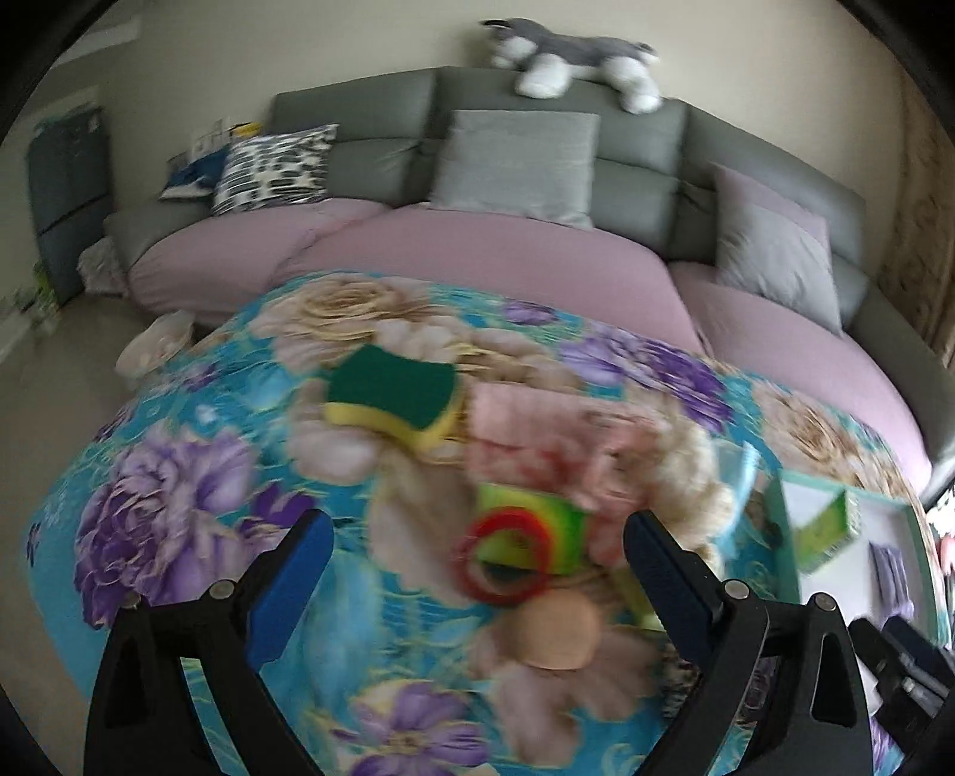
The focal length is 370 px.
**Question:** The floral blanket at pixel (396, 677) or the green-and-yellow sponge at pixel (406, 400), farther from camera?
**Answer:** The green-and-yellow sponge

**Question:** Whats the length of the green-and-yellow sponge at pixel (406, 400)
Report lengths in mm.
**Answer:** About 103 millimetres

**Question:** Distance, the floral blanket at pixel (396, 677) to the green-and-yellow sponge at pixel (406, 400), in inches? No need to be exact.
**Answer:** About 7 inches

